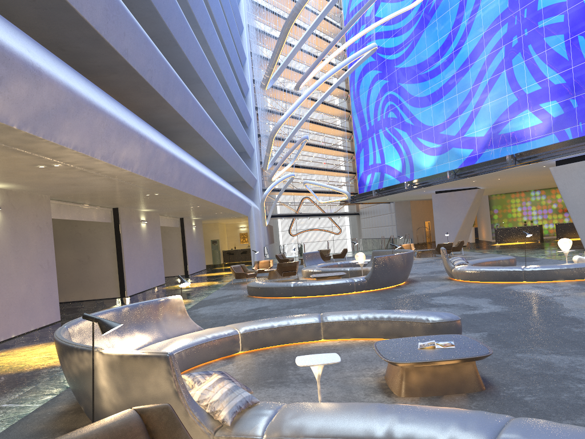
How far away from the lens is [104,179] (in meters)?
11.7

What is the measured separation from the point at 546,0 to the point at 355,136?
2241cm

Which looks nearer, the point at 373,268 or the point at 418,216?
the point at 373,268

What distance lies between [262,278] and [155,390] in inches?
740

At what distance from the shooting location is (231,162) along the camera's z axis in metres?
28.1

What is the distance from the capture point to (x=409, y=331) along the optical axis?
7612 mm

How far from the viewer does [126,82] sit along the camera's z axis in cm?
1502

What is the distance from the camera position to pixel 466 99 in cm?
2943

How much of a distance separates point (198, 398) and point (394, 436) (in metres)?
1.47

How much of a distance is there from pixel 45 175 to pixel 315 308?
259 inches

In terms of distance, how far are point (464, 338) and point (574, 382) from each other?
3.87 feet

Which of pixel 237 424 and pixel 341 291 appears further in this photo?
pixel 341 291

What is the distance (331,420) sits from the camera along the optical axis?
3.66m

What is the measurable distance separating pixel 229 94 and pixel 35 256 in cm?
2392

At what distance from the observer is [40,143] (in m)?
7.51

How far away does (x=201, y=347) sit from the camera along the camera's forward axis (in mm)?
7262

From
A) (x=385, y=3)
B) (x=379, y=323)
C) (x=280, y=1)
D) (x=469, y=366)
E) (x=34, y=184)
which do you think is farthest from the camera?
(x=280, y=1)

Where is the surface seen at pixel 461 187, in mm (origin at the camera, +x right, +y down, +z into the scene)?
(11759, -3402, 35148)

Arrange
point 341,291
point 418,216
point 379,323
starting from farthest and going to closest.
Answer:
point 418,216 → point 341,291 → point 379,323

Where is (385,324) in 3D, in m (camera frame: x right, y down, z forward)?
(1.44, 1.37, 7.85)

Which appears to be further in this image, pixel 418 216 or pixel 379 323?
pixel 418 216

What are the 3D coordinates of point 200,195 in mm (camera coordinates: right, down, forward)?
(-3353, -1511, 18402)

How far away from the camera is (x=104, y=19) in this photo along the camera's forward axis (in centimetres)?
978
